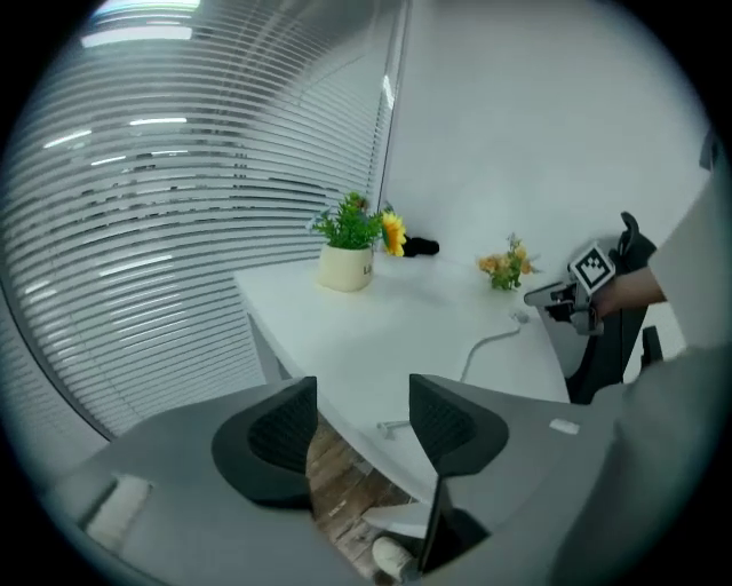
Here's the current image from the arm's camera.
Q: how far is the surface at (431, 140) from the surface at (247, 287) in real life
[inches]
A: 39.0
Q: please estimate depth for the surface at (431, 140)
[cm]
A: 65.7
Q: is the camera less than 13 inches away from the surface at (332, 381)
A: yes
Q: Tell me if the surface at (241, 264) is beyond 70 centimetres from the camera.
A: no
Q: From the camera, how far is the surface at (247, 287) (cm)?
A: 28.9
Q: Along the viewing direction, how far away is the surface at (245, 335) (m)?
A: 0.405
